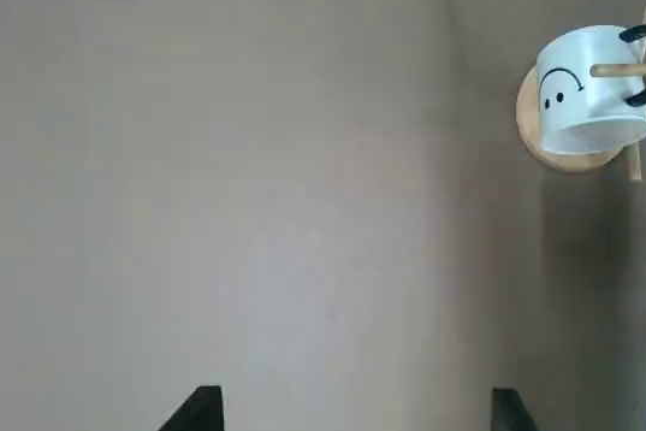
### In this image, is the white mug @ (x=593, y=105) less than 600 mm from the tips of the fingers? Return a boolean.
true

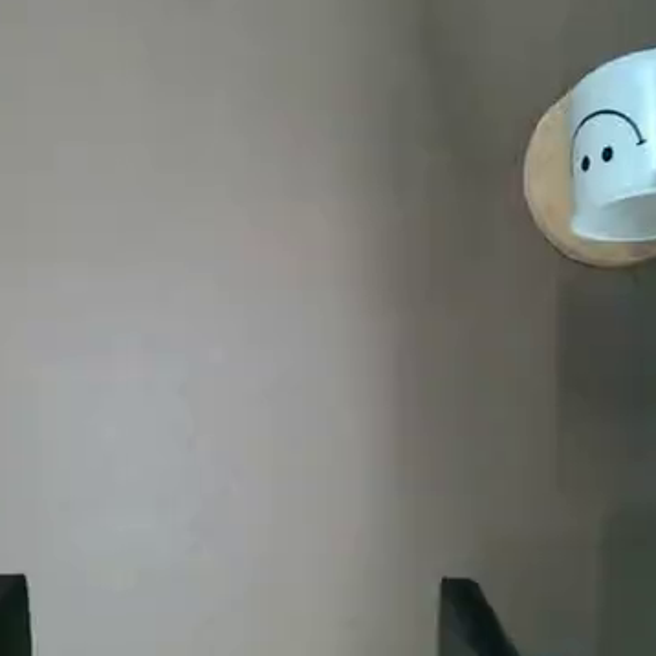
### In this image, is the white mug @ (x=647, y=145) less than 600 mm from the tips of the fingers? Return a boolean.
true

